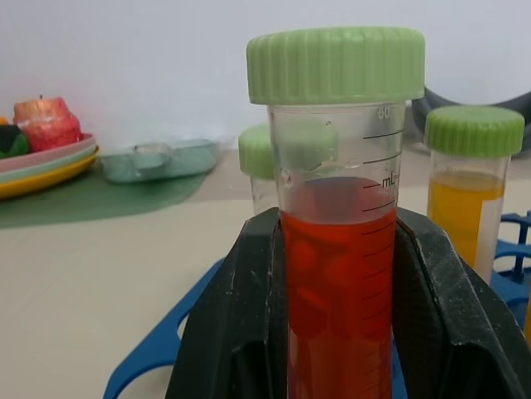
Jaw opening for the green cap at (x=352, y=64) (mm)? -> Looks like 12 millimeters.
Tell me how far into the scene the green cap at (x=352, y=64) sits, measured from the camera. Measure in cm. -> Around 6.7 centimeters.
